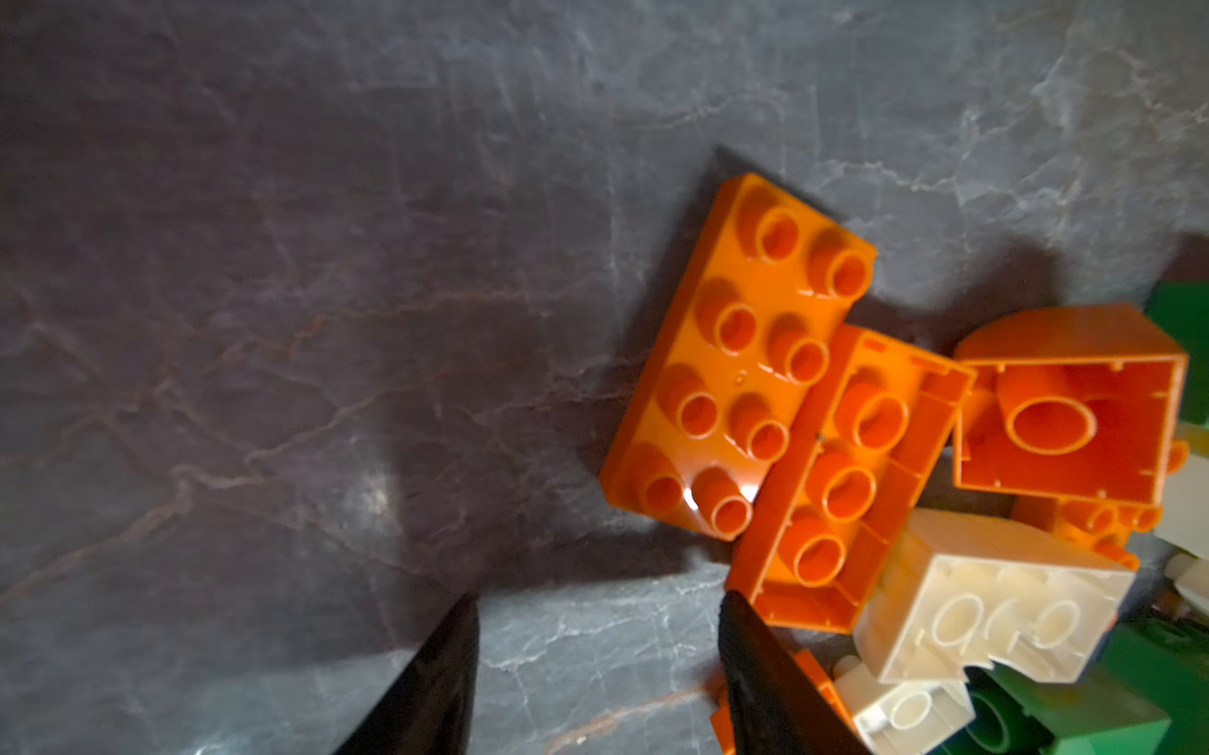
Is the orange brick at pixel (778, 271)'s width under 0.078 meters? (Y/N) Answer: Y
